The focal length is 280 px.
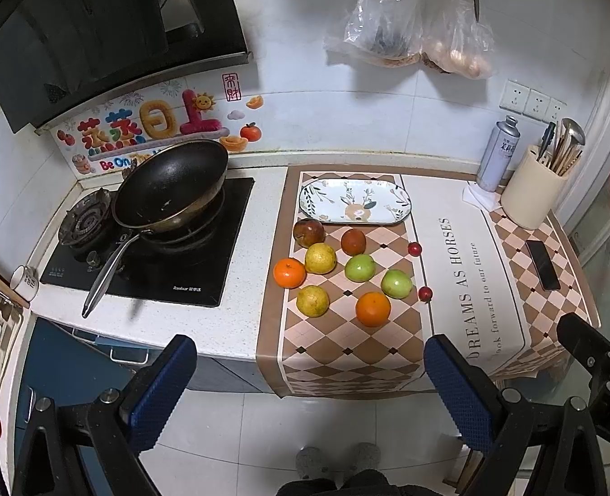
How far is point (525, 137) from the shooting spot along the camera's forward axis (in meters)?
0.615

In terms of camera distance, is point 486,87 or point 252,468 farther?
point 252,468

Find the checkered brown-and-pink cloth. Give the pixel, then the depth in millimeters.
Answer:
[352,346], 471 millimeters

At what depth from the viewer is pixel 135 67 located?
472mm

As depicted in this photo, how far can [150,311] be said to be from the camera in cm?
53.4

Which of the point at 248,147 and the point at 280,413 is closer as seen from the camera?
the point at 248,147

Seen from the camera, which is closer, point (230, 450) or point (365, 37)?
point (365, 37)

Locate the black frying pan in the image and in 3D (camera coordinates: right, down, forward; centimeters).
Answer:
[171,187], at (-36.5, -16.7, 68.4)

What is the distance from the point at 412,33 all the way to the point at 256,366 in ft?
2.493

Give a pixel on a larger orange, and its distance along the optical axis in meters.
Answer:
(372,309), 0.470 meters

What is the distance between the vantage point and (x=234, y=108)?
0.677 meters

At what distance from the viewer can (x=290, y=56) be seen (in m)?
0.552

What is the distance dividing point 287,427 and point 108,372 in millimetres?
835

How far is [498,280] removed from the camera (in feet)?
1.725

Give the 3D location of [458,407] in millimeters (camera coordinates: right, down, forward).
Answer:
(53, 55, 73)

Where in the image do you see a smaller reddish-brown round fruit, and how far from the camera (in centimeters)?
[353, 241], 55.8 centimeters

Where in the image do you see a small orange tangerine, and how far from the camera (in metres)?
(289, 272), 0.529 metres

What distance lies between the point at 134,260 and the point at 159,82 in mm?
457

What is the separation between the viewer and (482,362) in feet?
1.522

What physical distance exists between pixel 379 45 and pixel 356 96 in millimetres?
212

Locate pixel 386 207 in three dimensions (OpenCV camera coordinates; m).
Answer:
(0.204, -0.103, 0.670)

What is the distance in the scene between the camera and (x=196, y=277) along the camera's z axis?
0.576 metres

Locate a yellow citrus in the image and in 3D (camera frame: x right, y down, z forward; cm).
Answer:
[319, 258], at (2.9, 2.1, 53.6)
